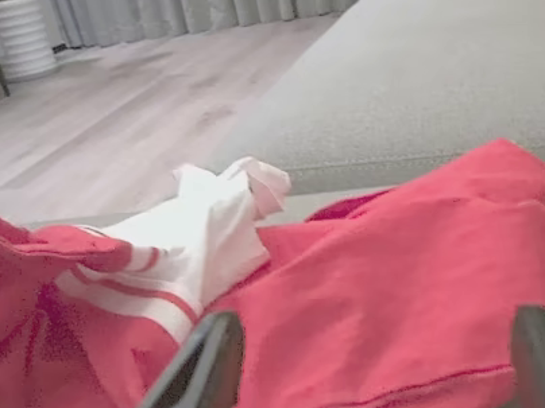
Operator: What's the distance from my viewpoint to the spot at pixel (466, 288)?
Robot: approx. 0.228 m
Operator: What's the distance from my viewpoint to the spot at pixel (108, 19)?
Robot: approx. 4.051 m
Operator: What's the distance from my viewpoint to the spot at pixel (51, 209)?
Robot: approx. 1.711 m
Operator: What's the distance from my viewpoint to the spot at pixel (470, 225)?
Robot: approx. 0.250 m
Operator: What's the distance from my viewpoint to the spot at pixel (351, 131)?
Robot: approx. 0.659 m
Operator: What's the distance from my viewpoint to the spot at pixel (271, 380)?
Robot: approx. 0.219 m
Operator: How far is the spot at pixel (351, 131) located from the spot at pixel (466, 288)?
Robot: approx. 0.443 m
Operator: How far from the camera would you say the spot at pixel (215, 201) is?
Robot: approx. 0.267 m
